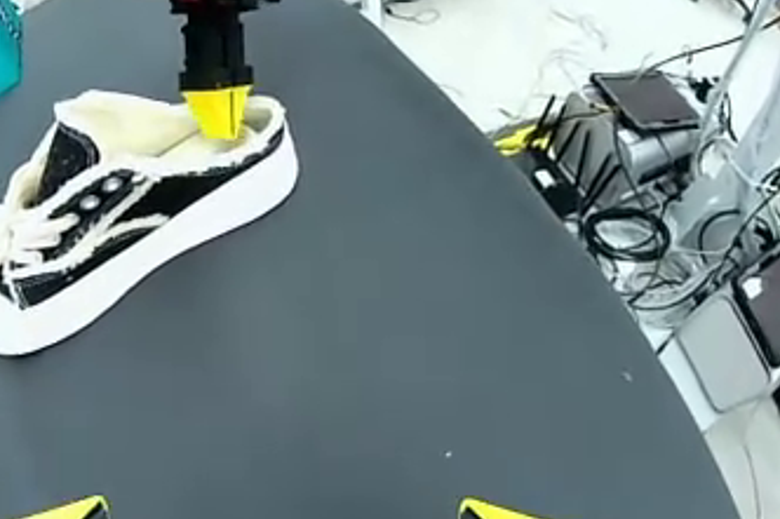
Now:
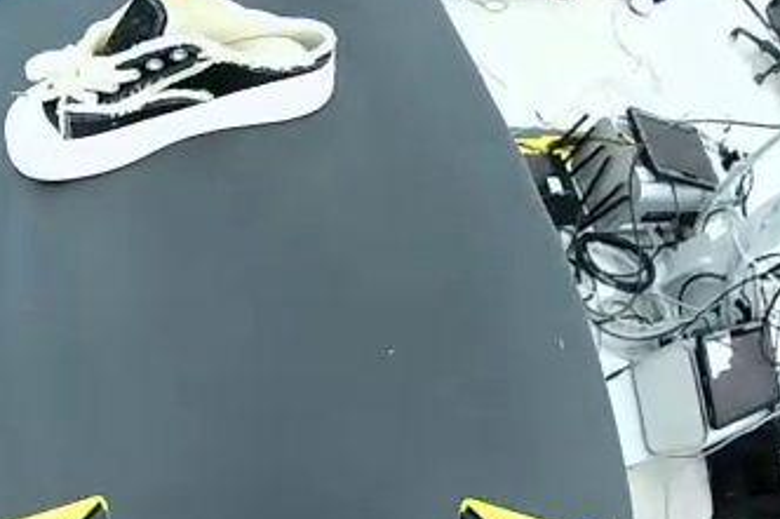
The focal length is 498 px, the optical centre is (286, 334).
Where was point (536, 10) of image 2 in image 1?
[467, 7]
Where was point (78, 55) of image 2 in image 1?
[7, 213]
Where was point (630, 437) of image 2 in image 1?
[697, 404]
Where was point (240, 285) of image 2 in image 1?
[259, 426]
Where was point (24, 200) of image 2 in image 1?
[4, 379]
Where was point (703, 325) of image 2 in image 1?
[732, 266]
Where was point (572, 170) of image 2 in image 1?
[556, 156]
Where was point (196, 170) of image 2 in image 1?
[174, 304]
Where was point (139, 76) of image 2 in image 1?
[78, 219]
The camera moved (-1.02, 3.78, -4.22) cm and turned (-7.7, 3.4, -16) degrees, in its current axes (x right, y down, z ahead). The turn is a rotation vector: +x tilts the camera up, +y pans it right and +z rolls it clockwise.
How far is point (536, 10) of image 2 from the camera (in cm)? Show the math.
Match in image 1: (467, 7)
Lens distortion: too large to triangulate
Estimated depth ~ 144.9 cm
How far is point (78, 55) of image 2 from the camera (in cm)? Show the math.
Match in image 1: (7, 213)
Lens distortion: too large to triangulate
Estimated depth ~ 27.9 cm
